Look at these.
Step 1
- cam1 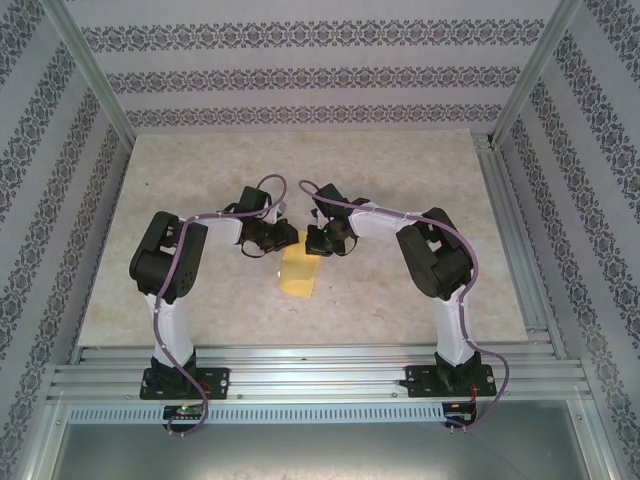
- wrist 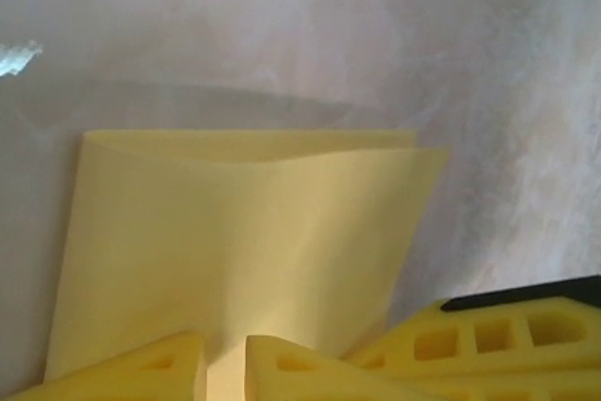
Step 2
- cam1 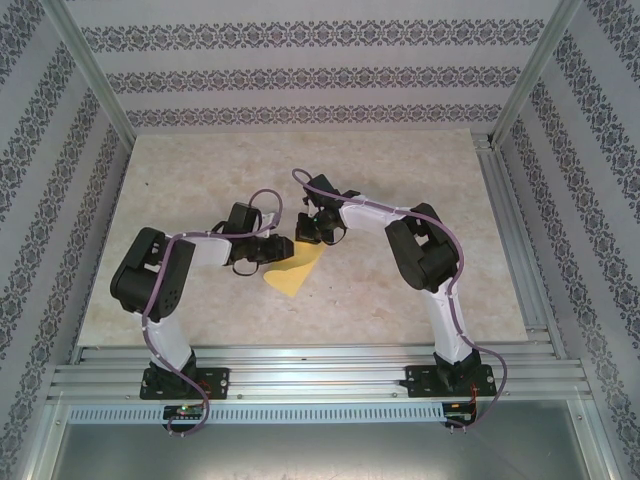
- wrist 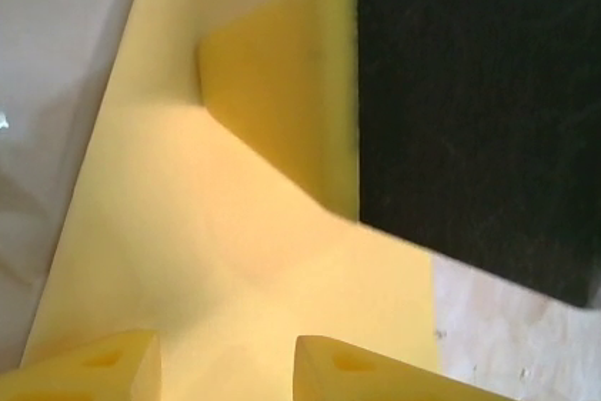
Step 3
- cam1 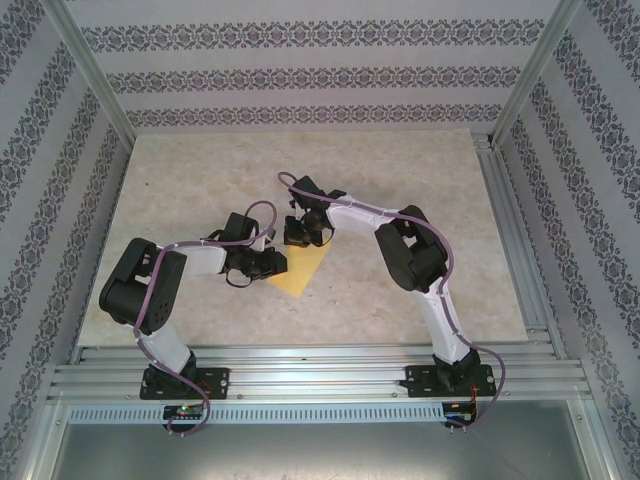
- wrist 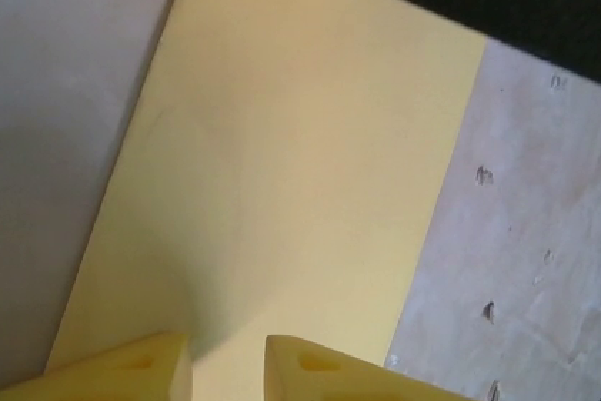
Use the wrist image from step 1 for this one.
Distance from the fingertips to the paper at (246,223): 2.3 cm.
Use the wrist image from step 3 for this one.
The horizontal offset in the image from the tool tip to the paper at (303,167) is 1.4 cm to the right.
